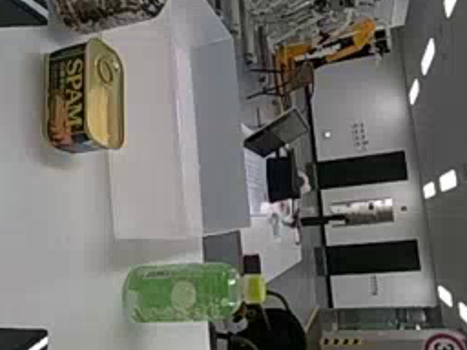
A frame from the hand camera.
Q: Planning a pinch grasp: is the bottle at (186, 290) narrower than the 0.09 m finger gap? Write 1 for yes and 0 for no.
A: 1
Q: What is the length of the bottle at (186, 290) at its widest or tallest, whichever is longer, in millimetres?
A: 155 mm
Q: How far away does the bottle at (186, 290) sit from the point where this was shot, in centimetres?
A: 42.5 cm
